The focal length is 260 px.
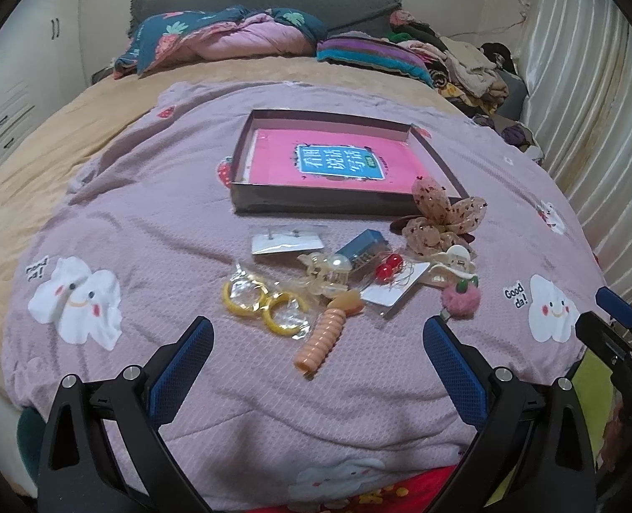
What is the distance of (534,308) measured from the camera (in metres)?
0.241

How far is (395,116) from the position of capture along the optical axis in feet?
1.763

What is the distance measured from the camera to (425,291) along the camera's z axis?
0.240 meters

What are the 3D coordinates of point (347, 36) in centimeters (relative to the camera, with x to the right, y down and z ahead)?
(15.9, -112.8, 95.0)

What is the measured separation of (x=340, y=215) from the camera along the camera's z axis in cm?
29.1

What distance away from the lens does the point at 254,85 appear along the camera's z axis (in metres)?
0.547

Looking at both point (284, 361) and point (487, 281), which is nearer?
point (284, 361)

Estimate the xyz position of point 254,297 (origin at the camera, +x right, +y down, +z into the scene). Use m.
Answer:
(-0.052, 0.035, 0.212)

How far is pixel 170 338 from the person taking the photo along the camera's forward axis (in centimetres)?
18.0

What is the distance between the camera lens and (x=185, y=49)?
799mm

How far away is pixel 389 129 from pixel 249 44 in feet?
3.292

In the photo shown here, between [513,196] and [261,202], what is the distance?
0.483m

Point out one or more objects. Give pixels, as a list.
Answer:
- yellow hoops (265, 303)

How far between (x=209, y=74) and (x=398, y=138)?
762 mm

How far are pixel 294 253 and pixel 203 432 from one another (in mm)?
178

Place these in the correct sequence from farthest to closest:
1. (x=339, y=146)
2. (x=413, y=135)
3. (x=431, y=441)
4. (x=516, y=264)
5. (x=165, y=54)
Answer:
(x=165, y=54) → (x=413, y=135) → (x=339, y=146) → (x=516, y=264) → (x=431, y=441)

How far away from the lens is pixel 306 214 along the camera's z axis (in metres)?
0.285

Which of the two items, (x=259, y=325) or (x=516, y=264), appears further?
(x=516, y=264)
